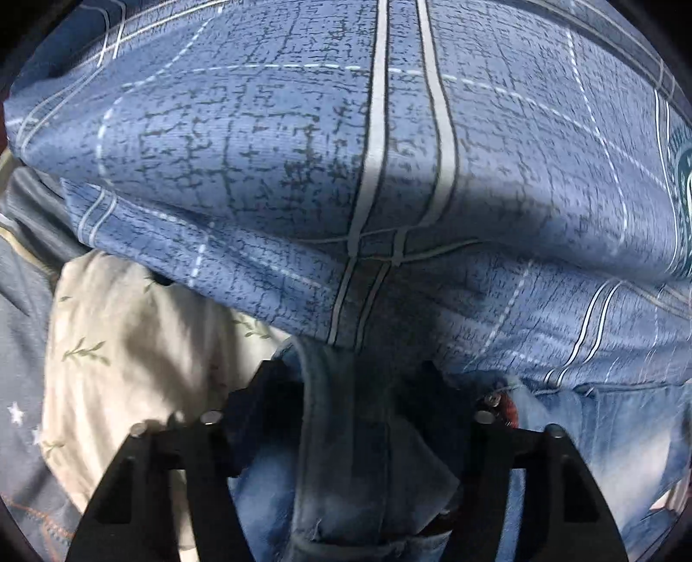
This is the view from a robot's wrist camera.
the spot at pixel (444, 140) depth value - 2.3 in.
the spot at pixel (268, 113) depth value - 2.2 in.
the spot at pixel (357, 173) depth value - 2.4 in.
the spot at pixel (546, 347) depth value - 5.2 in.
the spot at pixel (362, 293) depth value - 4.8 in.
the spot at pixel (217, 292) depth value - 4.3 in.
